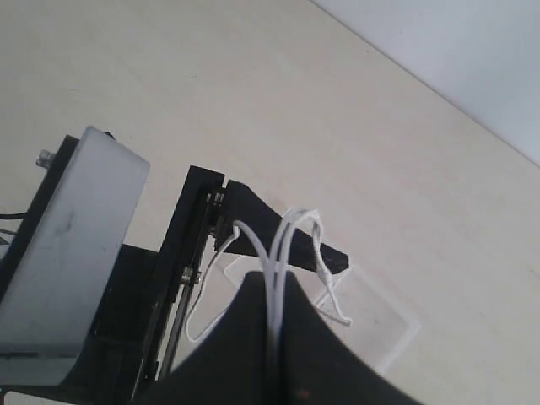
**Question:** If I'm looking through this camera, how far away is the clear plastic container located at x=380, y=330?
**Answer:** Estimated at 43.8 centimetres.

